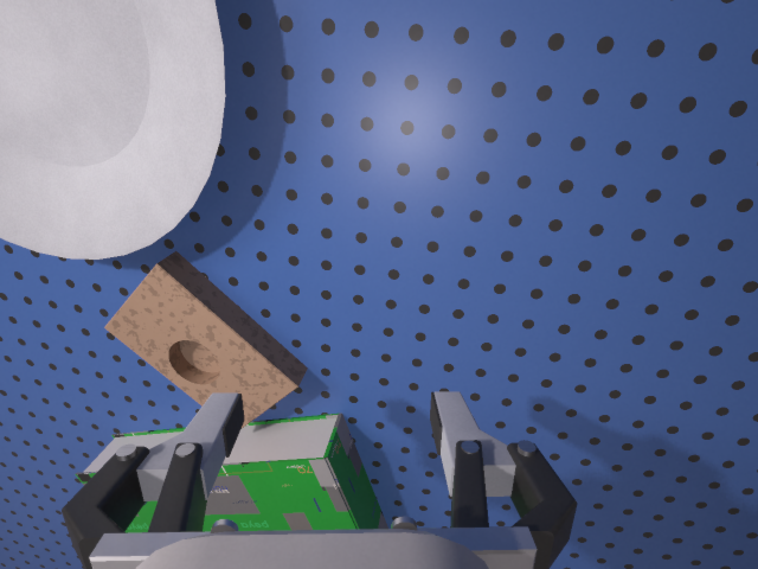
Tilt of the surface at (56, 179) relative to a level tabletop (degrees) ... 27
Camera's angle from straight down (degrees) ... 29
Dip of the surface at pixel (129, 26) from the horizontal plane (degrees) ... 0
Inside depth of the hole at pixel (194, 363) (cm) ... 0.9
